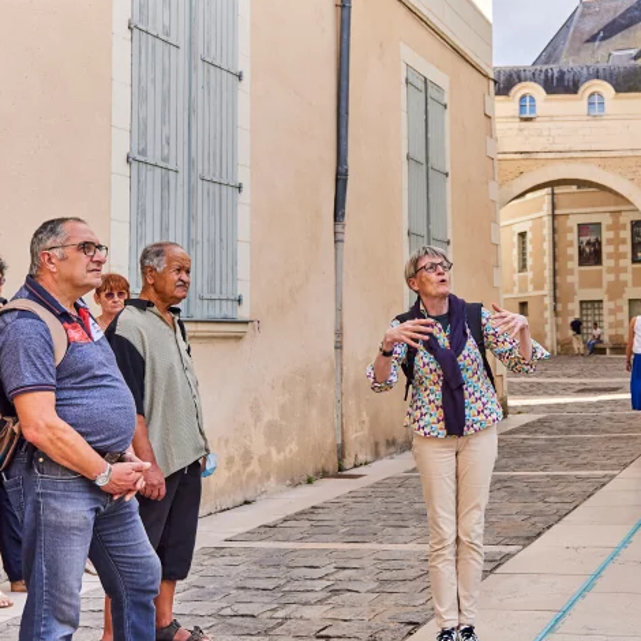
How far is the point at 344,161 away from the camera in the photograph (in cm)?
1057

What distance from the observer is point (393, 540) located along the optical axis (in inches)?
275

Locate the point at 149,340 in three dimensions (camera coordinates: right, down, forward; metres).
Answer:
(-0.65, 0.07, 4.51)

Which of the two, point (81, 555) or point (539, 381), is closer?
point (81, 555)

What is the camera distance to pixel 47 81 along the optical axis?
6636 mm

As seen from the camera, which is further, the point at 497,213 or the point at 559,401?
the point at 559,401

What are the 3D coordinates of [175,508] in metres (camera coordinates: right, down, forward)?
(-0.57, 0.74, 4.69)

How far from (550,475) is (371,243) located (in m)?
2.96

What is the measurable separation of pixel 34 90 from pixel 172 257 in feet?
8.18

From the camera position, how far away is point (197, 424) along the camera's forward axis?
15.3 ft

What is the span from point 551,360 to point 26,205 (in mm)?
32815

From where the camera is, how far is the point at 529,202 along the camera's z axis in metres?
49.8

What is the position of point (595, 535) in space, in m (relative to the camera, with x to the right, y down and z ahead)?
(1.59, 1.24, 6.87)

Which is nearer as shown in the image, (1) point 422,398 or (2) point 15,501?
(2) point 15,501

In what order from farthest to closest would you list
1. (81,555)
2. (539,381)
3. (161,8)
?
(539,381) > (161,8) > (81,555)

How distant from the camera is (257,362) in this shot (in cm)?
904

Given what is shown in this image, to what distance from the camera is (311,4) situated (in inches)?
401

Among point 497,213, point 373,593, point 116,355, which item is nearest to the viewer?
point 116,355

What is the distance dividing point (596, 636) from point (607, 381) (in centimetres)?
2042

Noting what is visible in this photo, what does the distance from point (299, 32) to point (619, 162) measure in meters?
30.4

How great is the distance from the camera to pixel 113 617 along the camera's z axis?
12.4 ft

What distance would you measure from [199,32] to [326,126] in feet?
7.83

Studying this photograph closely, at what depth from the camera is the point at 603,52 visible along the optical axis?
50.9 m
